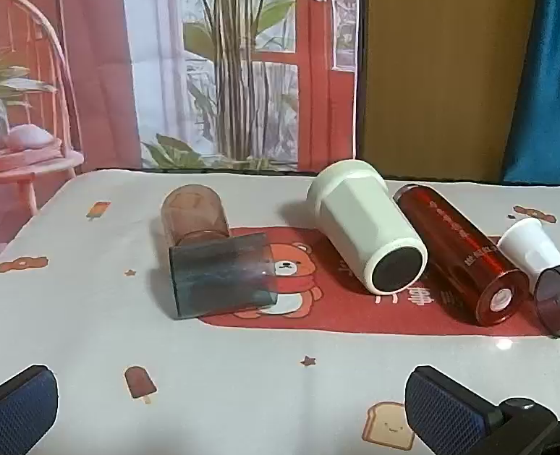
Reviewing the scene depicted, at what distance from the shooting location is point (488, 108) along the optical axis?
2.514 feet

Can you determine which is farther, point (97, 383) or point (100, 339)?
point (100, 339)

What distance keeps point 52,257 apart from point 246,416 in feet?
1.037

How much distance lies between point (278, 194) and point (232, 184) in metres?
0.069

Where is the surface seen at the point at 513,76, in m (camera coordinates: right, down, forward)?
(0.342, -0.219, 0.714)

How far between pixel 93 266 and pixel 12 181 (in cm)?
49.4

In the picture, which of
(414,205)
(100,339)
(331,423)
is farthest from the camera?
(414,205)

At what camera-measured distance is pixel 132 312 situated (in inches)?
19.49

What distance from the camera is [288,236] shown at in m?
0.616

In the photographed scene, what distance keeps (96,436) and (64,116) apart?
680mm

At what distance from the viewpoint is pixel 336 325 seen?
48.5 cm

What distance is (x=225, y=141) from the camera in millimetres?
950

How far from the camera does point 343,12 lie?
855 millimetres

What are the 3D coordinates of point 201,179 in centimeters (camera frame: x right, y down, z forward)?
(-11.0, -6.8, 75.2)

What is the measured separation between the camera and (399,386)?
418 mm

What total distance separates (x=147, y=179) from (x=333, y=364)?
427 millimetres

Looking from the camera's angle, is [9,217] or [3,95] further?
[9,217]

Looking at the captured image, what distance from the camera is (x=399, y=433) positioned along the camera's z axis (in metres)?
0.378

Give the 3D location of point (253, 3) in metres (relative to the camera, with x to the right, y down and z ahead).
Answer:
(-0.038, -0.366, 0.832)

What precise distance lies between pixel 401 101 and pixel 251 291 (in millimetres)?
527

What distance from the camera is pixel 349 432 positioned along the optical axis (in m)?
0.379

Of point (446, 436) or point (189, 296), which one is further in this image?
point (189, 296)

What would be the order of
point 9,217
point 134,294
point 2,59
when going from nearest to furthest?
point 134,294 < point 2,59 < point 9,217
